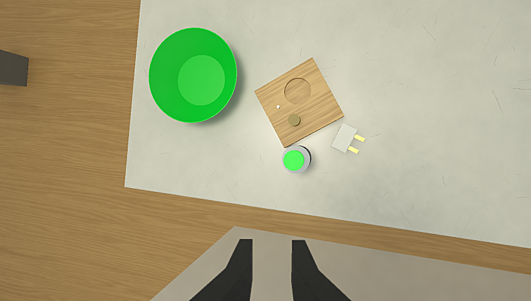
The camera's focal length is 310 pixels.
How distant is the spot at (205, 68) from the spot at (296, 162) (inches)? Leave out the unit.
10
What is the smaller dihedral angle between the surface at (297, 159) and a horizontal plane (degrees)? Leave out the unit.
0
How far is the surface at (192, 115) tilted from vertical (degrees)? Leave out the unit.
39
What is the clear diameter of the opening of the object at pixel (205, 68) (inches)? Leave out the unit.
6
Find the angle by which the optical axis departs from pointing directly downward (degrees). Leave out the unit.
11
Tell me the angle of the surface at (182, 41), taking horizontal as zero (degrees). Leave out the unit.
51
